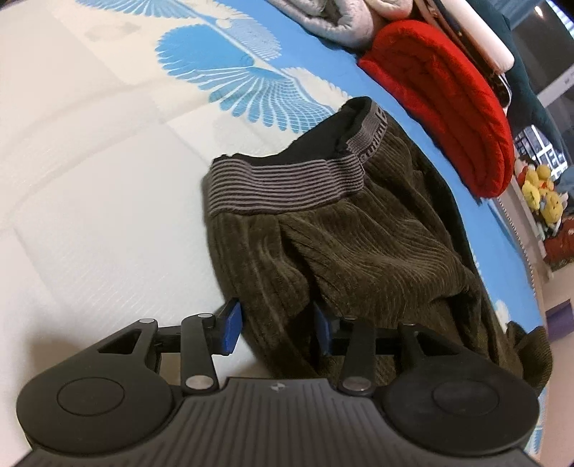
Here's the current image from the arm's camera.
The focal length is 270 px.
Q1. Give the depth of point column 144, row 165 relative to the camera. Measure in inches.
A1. 6.6

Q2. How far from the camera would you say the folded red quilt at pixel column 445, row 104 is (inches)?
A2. 20.4

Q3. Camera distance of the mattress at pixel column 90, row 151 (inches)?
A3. 5.8

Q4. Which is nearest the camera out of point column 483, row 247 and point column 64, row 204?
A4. point column 64, row 204

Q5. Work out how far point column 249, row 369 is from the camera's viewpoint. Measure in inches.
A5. 5.8

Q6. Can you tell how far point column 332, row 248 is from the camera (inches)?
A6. 7.2

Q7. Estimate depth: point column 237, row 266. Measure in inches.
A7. 6.3

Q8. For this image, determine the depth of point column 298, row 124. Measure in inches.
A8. 11.1

